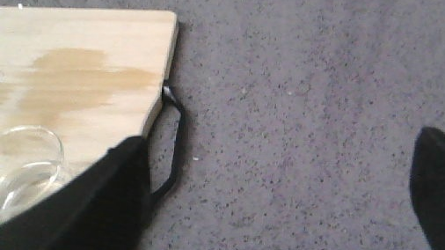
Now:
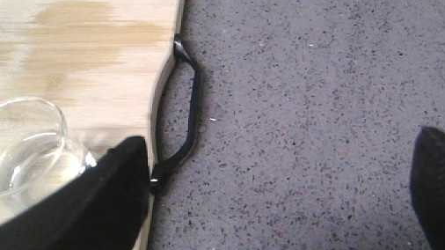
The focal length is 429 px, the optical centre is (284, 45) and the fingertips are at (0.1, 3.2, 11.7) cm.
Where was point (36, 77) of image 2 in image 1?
[30, 116]
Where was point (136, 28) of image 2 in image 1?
[128, 74]
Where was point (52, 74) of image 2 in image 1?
[46, 113]
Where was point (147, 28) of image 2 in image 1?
[138, 74]
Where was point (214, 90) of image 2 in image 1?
[197, 131]
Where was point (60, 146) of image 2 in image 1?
[52, 176]
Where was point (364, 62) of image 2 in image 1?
[338, 109]
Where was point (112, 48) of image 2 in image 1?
[104, 91]
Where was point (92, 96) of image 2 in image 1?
[83, 133]
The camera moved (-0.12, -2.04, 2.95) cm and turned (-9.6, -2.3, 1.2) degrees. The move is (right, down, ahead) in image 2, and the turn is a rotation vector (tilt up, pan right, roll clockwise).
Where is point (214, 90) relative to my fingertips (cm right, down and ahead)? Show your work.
Same point in image 1: (197, 131)
Lens distortion: small
With the camera's turn undone = (197, 131) rotated by (9.6, 2.3, -1.2) degrees = (217, 59)
Disparity in y = 59 - 90 = -31 px
Pixels from centre = 59 - 45 = 14 px
Depth = (focal length × move down - pixels from centre × move ahead) / disparity = (429 × (-2.04) - 14 × 2.95) / (-31) = (-875.16 - 41.3) / (-31) = -916.46 / (-31) = 29.6 cm
Right of the camera = (x - centre x) × depth / focal length = (214 - 284) × 29.6 / 429 = -4.8 cm
Down from the camera = (y - centre y) × depth / focal length = (90 - 45) × 29.6 / 429 = 3.1 cm
Offset = (right, down, depth) - fingertips = (-4.8, 3.1, 29.6) - (0.1, 3.2, 11.7) = (-4.9, -0.1, 17.9) cm
Between the fingers? no
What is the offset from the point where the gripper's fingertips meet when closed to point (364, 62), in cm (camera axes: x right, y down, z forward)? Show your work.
Same point in image 1: (338, 109)
Lens distortion: small
With the camera's turn undone = (338, 109) rotated by (9.6, 2.3, -1.2) degrees = (356, 35)
Disparity in y = 35 - 62 = -27 px
Pixels from centre = 35 - 45 = -10 px
Depth = (focal length × move down - pixels from centre × move ahead) / disparity = (429 × (-2.04) - (-10) × 2.95) / (-27) = (-875.16 - (-29.5)) / (-27) = -845.66 / (-27) = 31.3 cm
Right of the camera = (x - centre x) × depth / focal length = (364 - 284) × 31.3 / 429 = 5.8 cm
Down from the camera = (y - centre y) × depth / focal length = (62 - 45) × 31.3 / 429 = 1.2 cm
Offset = (right, down, depth) - fingertips = (5.8, 1.2, 31.3) - (0.1, 3.2, 11.7) = (5.7, -2.0, 19.6) cm
Between the fingers? no
